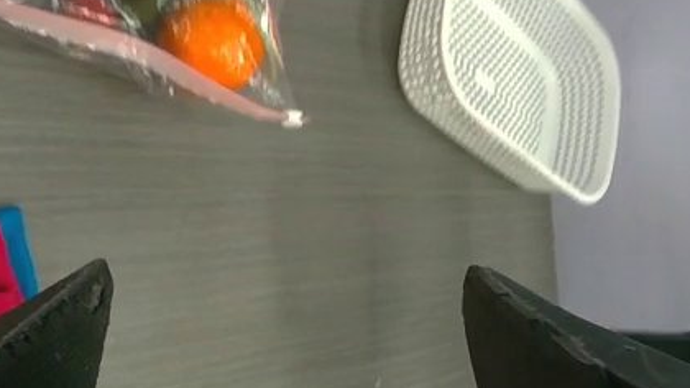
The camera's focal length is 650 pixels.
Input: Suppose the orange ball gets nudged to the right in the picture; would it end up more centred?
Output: yes
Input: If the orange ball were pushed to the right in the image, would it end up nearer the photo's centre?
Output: yes
